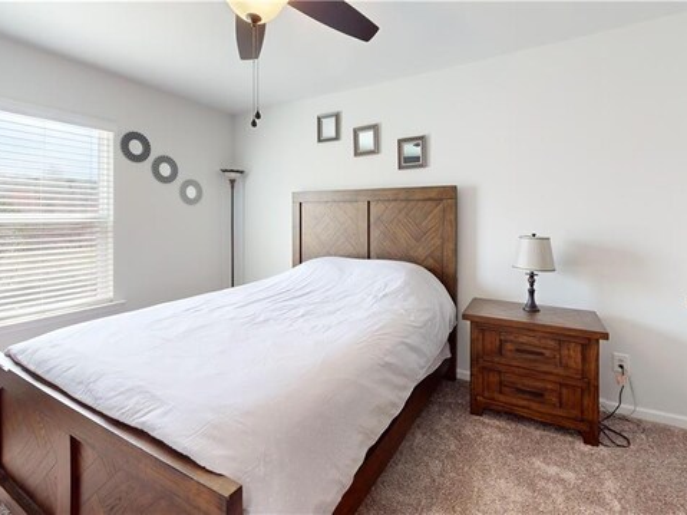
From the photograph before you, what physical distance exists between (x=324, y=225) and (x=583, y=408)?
225cm

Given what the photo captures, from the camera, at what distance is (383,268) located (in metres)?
2.58

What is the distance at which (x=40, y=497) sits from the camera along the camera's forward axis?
1.36 m

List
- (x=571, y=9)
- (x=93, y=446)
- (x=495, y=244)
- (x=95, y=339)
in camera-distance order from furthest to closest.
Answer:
1. (x=495, y=244)
2. (x=571, y=9)
3. (x=95, y=339)
4. (x=93, y=446)

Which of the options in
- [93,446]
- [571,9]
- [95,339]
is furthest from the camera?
[571,9]

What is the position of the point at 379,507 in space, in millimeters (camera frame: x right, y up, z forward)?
(150, -1021, 1483)

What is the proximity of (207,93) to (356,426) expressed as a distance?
126 inches

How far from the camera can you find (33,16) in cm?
216

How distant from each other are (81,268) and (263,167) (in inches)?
70.4

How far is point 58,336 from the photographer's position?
1588 millimetres

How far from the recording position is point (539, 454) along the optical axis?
5.93ft

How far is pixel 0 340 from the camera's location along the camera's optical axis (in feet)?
8.01

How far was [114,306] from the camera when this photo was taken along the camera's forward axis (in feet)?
9.79

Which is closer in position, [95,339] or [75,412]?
[75,412]

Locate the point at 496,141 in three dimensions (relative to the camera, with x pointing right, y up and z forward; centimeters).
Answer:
(110, 83, 256)

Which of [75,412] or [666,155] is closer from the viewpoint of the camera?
[75,412]

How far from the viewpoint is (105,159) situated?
2.94 meters

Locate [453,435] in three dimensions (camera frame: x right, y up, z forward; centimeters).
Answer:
(61, -98, 198)

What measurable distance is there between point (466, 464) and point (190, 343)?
4.61 ft

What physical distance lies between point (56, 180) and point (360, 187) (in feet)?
7.37

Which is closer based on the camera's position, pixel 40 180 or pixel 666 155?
pixel 666 155

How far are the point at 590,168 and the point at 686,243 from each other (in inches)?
26.6

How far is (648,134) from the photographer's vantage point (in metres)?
2.10
